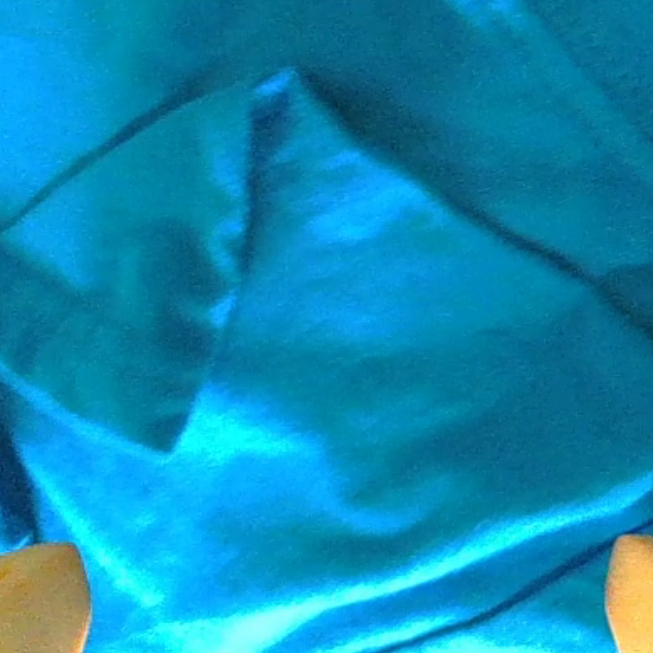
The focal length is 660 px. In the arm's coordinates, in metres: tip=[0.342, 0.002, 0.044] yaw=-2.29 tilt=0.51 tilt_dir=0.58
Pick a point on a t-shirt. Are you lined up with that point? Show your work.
T-shirt: at (386, 343)
Where the gripper would land: (430, 468)
Error right in the picture ~ -0.009 m
Error up in the picture ~ 0.023 m
Picture right, in the arm's axes = (cos(yaw), sin(yaw)) = (cos(-2.29), sin(-2.29)) = (-0.659, -0.752)
Picture up, in the arm's axes = (-sin(yaw), cos(yaw)) = (0.752, -0.659)
Move = error right * picture right + error up * picture up = -0.009 * (-0.659, -0.752) + 0.023 * (0.752, -0.659) = (0.023, -0.008) m
Target = tip + move = (0.342, 0.002) + (0.023, -0.008) = (0.365, -0.006) m
Length of the move = sqrt(0.023**2 + (-0.008)**2) = 0.024 m
Lined up (within 0.02 m)? 0.024 >= 0.02, so no
